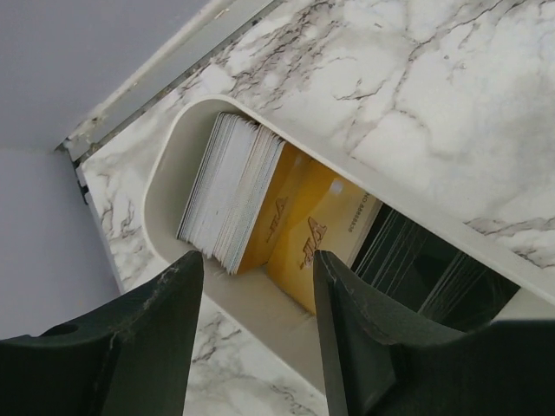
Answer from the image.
nearest pick (point (114, 127), the cards located at (311, 230)): the cards located at (311, 230)
3D dist point (346, 251) to the cards located at (311, 230): 2.6 cm
depth at point (344, 328): 9.5 cm
camera depth of point (41, 241): 36.0 cm
point (339, 74) depth (from camera): 24.6 cm
camera-to-point (75, 331) distance: 7.1 cm
closer to camera (point (269, 35) vs point (346, 251)): point (346, 251)
